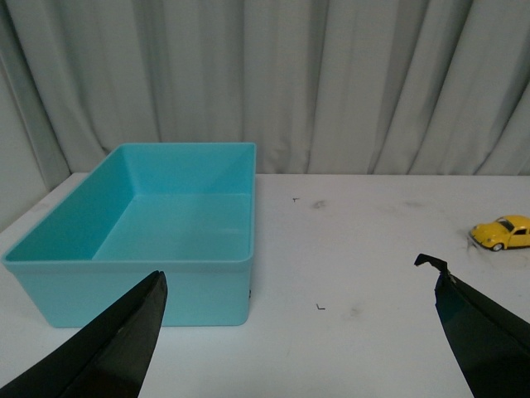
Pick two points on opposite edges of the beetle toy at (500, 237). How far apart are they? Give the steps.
Actual size ≈ 4.7 cm
Edges: (498, 218), (502, 248)
Size in pixels = sqrt((502 - 498)^2 + (248 - 218)^2) = 30 px
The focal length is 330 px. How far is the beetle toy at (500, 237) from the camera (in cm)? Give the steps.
Distance = focal length * actual size / size in pixels = 330 * 4.7 / 30 = 51.7 cm
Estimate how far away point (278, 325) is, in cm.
39.2
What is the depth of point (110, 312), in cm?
7.7
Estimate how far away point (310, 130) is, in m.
0.641
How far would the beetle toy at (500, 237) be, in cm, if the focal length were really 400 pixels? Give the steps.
Distance = focal length * actual size / size in pixels = 400 * 4.7 / 30 = 62.7 cm
